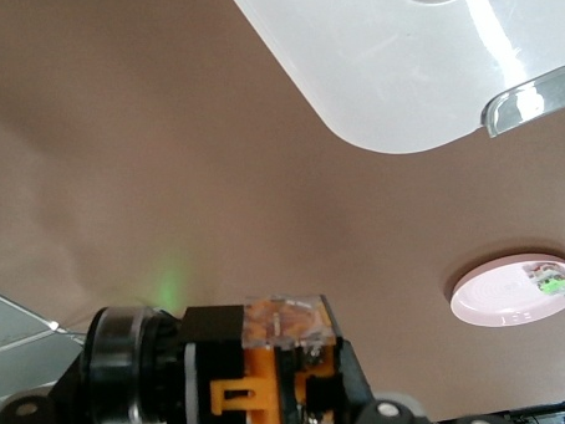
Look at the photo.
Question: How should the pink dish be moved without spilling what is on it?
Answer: Grip it gently by the rim and keep it level while moving it slowly.

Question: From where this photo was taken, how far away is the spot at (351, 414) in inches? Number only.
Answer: 4.8

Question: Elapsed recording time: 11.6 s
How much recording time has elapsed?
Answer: 11.6 seconds

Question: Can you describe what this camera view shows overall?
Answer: The view looks over a plain brown surface, with black and orange gripper hardware along the bottom edge. A large white object with a rounded corner and a clear piece at its edge is at the top right, and a pink oval dish holding something small and colourful is at the right. There is also a faint green glow on the surface near the gripper.

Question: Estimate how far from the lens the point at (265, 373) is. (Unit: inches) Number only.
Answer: 4.9

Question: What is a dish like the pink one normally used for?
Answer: It is normally used for holding or serving food or small items.

